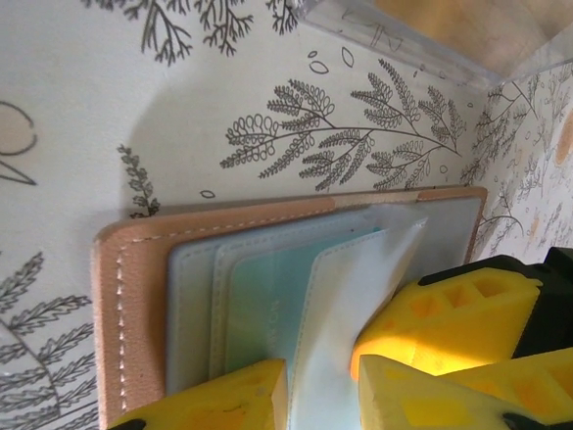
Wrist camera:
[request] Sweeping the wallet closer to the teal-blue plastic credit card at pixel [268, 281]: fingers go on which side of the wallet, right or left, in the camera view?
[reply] left
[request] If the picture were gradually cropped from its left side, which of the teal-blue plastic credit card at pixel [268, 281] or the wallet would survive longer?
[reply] the teal-blue plastic credit card
